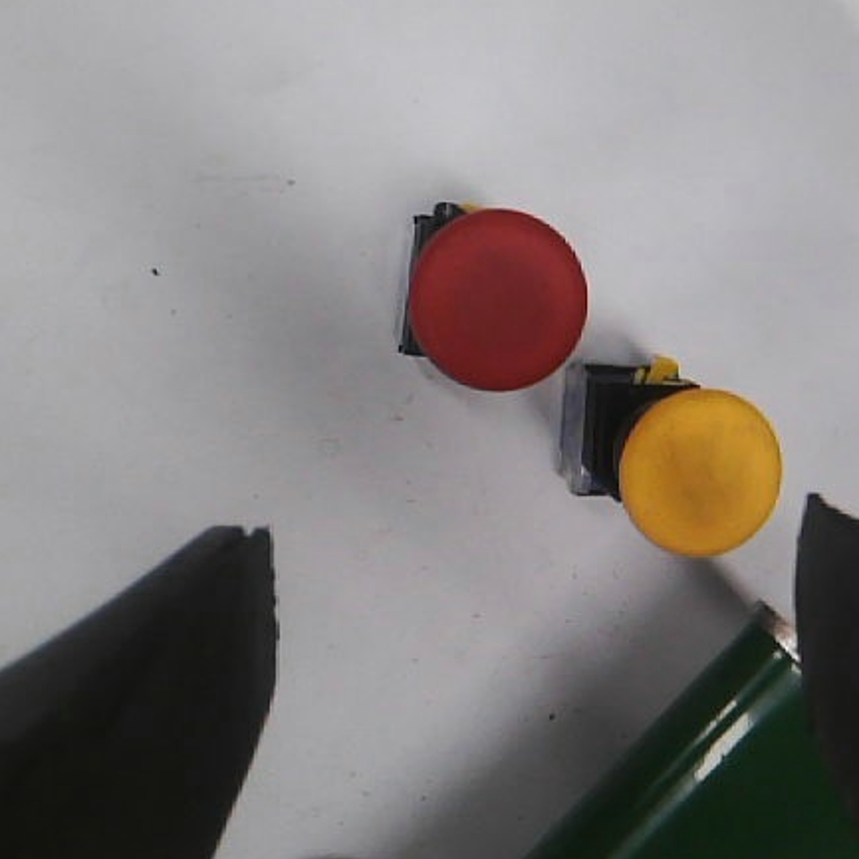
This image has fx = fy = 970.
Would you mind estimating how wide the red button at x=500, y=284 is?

That'd be about 1.5 in.

